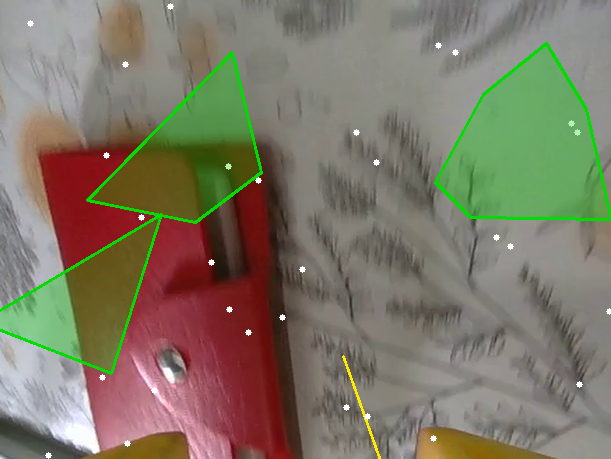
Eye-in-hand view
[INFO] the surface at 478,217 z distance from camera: 4.2 inches
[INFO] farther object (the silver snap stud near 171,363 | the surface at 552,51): The silver snap stud near 171,363
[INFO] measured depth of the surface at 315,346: 5.5 inches
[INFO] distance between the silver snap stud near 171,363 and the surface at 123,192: 1.8 inches
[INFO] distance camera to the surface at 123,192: 5.5 inches
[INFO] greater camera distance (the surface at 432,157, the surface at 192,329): The surface at 192,329
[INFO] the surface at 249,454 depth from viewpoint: 5.7 inches
